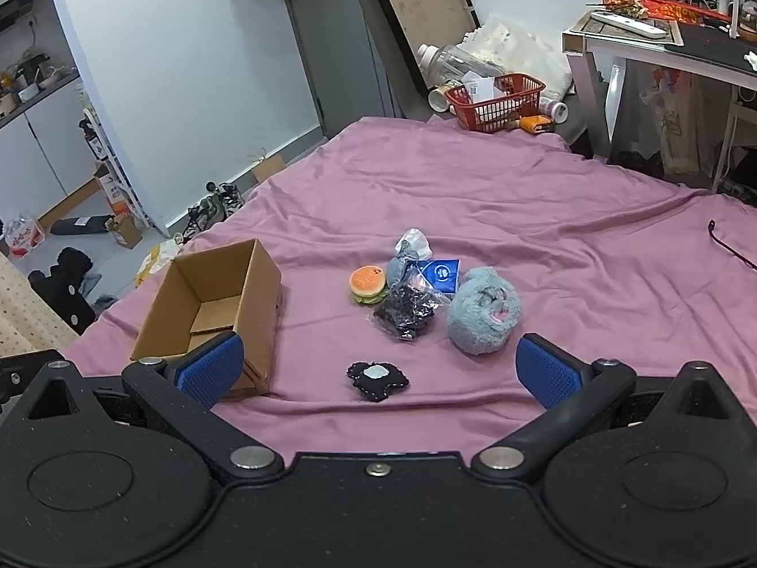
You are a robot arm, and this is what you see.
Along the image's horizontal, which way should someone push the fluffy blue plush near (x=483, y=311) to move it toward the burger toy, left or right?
Left.
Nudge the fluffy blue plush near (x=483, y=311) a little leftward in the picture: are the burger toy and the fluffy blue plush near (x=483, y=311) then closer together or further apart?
Closer together.
